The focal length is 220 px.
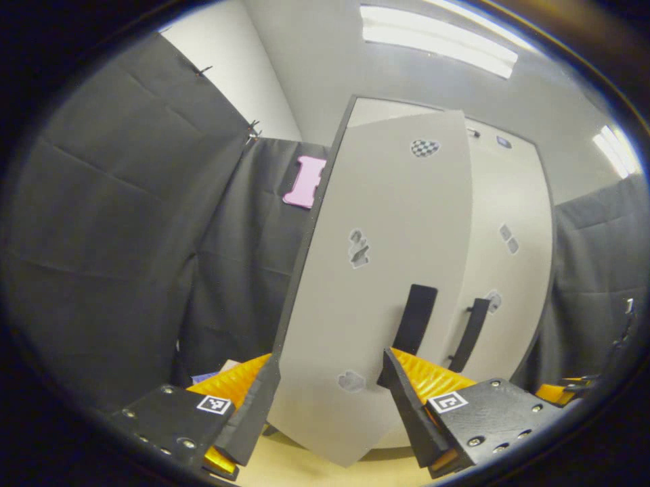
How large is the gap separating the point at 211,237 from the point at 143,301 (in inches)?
15.03

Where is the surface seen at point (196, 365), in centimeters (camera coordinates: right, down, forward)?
(-52.7, 56.8, 63.6)

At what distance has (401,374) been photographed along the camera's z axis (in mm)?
98

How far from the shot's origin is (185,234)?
65.9 cm

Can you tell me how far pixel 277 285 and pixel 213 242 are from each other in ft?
1.045

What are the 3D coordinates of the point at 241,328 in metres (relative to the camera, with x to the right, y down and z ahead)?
(-0.290, 0.334, 0.658)

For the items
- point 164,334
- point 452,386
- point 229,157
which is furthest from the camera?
point 229,157

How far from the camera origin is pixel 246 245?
0.733m

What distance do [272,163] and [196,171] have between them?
323 millimetres

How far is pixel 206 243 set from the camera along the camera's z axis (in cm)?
75.0

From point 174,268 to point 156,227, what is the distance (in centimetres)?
18.4

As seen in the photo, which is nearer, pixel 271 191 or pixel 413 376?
pixel 413 376

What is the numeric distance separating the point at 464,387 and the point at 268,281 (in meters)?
0.687

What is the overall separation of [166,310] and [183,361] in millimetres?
319

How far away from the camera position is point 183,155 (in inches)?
22.00

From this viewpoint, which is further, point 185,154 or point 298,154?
point 298,154

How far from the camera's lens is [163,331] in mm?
560

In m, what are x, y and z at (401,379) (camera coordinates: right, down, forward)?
(0.042, 0.086, 0.092)

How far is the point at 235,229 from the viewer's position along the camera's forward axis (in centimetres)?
74.9

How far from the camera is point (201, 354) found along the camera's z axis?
25.38 inches

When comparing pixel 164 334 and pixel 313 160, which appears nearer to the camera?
pixel 164 334

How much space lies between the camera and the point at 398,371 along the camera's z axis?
0.102 metres

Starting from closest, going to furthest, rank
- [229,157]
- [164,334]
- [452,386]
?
[452,386], [164,334], [229,157]
